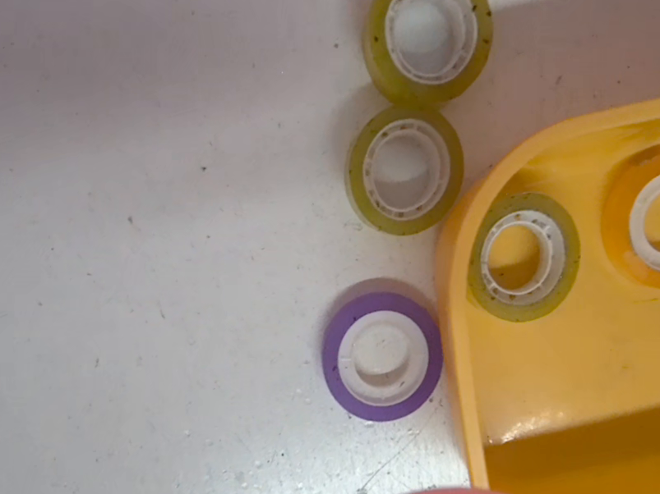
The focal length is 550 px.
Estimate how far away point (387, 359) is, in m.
0.244
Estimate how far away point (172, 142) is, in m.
0.222
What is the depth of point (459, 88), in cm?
21.0
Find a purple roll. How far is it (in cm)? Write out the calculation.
Location: (381, 336)
Edge pixels: (382, 291), (382, 421)
Size in pixels = 421 - 291 = 130 px
Real size ≈ 5.3 cm
Depth = focal length · real size / size in pixels = 550 · 5.3 / 130 = 22.4 cm
